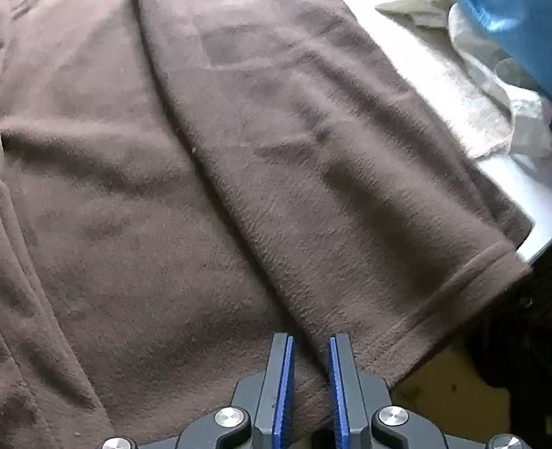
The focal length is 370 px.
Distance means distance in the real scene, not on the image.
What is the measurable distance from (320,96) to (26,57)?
0.561 ft

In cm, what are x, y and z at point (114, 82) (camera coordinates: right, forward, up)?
(-8.1, 16.3, 7.0)

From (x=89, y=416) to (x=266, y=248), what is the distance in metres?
0.09

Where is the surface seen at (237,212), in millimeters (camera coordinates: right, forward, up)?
(-14, 136, 4)

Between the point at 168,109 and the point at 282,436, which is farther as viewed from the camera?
the point at 168,109

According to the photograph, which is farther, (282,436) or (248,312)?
(248,312)

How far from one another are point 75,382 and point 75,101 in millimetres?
126

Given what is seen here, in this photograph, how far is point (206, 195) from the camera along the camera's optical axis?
143 millimetres

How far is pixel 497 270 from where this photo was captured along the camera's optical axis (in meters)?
0.12

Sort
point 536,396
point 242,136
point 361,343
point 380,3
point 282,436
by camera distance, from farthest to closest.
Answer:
point 536,396 → point 380,3 → point 242,136 → point 361,343 → point 282,436

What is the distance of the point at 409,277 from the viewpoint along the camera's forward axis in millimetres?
128

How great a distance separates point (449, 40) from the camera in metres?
0.24

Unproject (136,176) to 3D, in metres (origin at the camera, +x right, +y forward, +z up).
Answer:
(-0.056, 0.141, 0.019)

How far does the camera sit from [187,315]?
0.395 feet

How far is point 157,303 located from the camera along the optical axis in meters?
0.12

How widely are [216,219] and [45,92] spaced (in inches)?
4.65

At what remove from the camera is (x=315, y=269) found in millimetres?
130

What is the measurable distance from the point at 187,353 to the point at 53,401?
1.96 inches

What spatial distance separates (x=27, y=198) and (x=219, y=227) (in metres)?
0.08

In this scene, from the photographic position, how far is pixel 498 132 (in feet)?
0.67

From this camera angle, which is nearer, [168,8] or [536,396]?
[168,8]

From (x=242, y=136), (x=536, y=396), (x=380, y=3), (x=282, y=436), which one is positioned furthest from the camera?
(x=536, y=396)

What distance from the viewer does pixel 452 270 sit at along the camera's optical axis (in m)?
0.12
